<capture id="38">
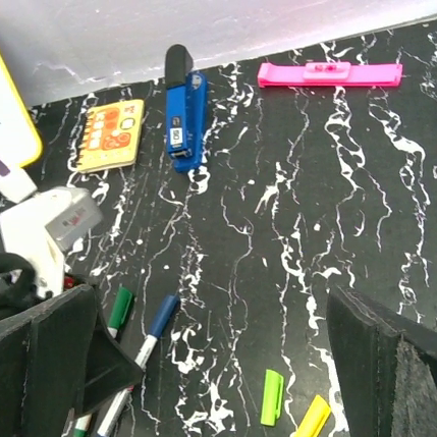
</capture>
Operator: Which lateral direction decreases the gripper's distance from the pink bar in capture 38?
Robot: right
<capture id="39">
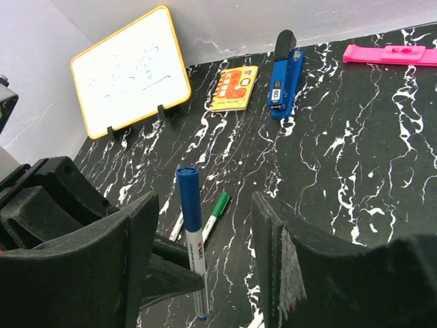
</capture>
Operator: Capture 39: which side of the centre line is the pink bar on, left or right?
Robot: right
